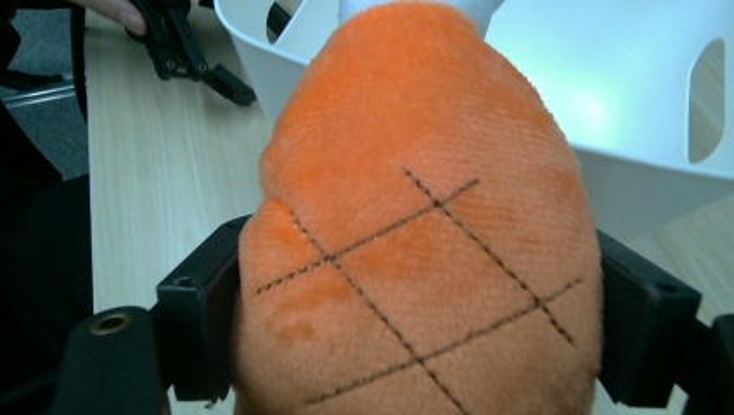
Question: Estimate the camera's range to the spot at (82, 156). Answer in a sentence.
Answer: The range from the camera to the spot at (82, 156) is 1041 mm.

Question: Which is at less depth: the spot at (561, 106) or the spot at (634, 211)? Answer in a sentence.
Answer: Between the spot at (561, 106) and the spot at (634, 211), the lens is nearest to the spot at (634, 211).

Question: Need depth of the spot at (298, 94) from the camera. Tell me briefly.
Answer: The spot at (298, 94) sits 70 mm from the camera.

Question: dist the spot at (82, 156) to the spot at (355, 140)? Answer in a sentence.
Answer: The direct distance between the spot at (82, 156) and the spot at (355, 140) works out to 1267 mm.

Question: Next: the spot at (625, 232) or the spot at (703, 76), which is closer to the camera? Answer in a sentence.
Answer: Of the spot at (625, 232) and the spot at (703, 76), the lower depth value goes to the spot at (625, 232).

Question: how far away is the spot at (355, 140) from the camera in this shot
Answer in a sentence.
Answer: The spot at (355, 140) lies at roughly 60 mm from the camera.

